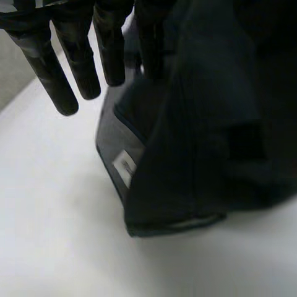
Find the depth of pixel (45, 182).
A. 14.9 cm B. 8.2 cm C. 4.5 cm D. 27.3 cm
D
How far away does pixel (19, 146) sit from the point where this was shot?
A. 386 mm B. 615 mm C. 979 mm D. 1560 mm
A
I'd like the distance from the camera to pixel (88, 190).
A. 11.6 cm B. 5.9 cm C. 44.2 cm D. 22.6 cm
D
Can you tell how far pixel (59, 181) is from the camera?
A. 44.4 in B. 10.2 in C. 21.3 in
B
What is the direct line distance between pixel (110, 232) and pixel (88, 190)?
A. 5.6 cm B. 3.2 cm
A
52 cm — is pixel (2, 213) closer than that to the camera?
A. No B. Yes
B
